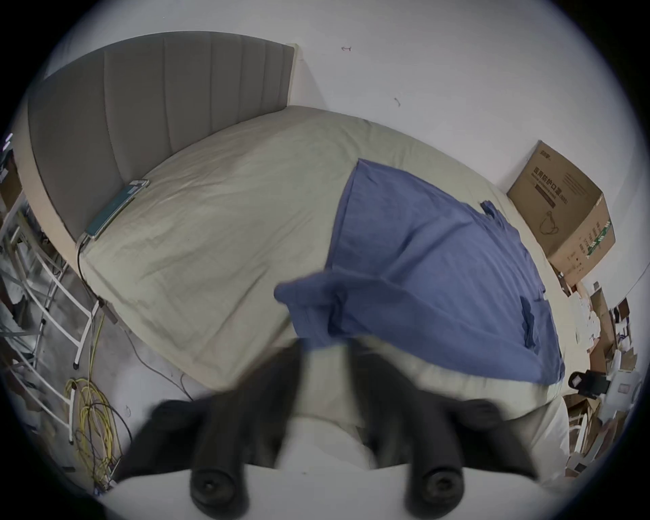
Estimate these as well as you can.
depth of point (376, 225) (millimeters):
288
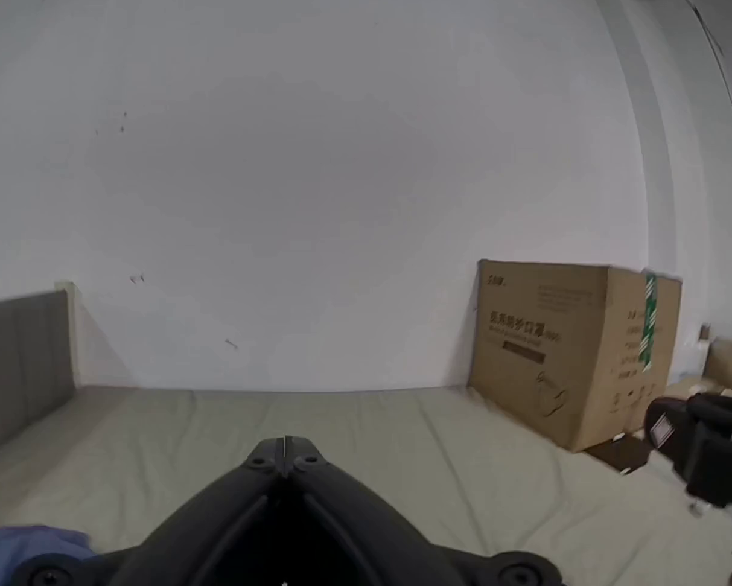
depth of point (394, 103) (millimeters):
1176
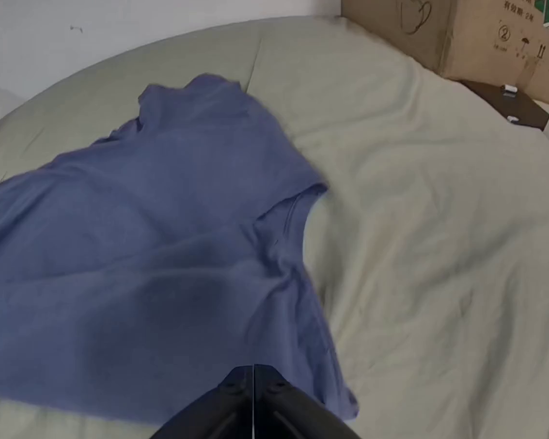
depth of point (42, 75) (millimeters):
714
